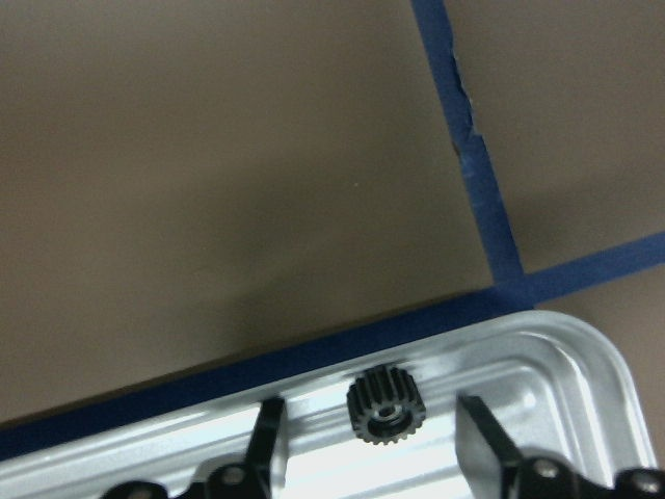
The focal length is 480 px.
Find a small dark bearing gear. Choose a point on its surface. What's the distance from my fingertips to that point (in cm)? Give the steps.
Where the fingertips would meet: at (370, 423), depth: about 16.0 cm
Small dark bearing gear: at (384, 402), depth: about 13.5 cm
Forward = object depth - fingertip depth = 13.5 - 16.0 = -2.5 cm
Right of the fingertips: about 0.2 cm
Down from the fingertips: about -1.5 cm
Total distance = sqrt(forward^2 + right^2 + down^2) = sqrt((-2.5)^2 + 0.2^2 + (-1.5)^2) = 2.9 cm
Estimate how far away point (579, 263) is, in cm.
15.7
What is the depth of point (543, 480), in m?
0.10
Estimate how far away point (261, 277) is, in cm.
15.9
